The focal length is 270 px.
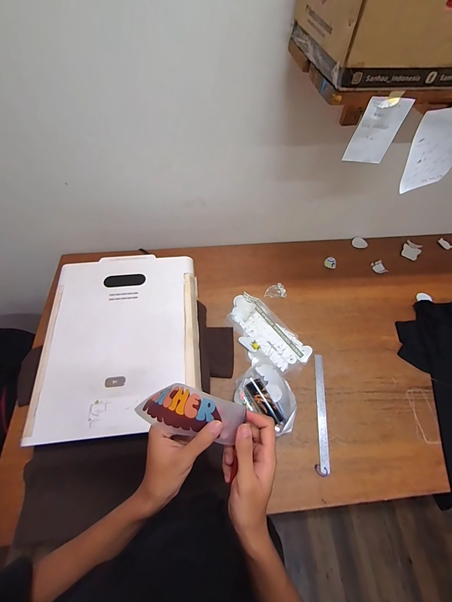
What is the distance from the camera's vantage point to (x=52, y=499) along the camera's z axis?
632 millimetres

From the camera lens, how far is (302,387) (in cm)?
83.8

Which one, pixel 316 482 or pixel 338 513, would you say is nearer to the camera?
pixel 316 482

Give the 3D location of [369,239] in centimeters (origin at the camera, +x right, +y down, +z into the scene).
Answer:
(62.7, -27.0, 117.0)

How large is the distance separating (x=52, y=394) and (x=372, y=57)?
892mm

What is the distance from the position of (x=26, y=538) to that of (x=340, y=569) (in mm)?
1358

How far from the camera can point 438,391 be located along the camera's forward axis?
849mm

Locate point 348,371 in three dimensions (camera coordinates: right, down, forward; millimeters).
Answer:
(398, 229, 865)

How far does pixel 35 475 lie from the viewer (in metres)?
0.652

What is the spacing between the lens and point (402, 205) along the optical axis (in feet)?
3.528

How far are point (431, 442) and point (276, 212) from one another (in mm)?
905

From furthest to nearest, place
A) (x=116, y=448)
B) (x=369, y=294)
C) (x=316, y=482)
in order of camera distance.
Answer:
(x=369, y=294), (x=316, y=482), (x=116, y=448)

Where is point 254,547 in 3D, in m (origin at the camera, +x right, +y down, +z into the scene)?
(0.033, 0.283, 0.306)

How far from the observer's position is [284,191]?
3.286ft

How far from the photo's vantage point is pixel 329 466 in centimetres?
73.3

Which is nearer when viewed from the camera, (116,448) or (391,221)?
(116,448)

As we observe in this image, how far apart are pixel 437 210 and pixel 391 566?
1.633 m

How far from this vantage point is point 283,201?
3.380 feet

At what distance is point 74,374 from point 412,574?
1.742 meters

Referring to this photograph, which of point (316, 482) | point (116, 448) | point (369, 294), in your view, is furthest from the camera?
point (369, 294)

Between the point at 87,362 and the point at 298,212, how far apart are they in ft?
2.918

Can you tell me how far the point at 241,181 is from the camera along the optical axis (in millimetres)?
998

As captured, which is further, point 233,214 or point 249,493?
point 233,214
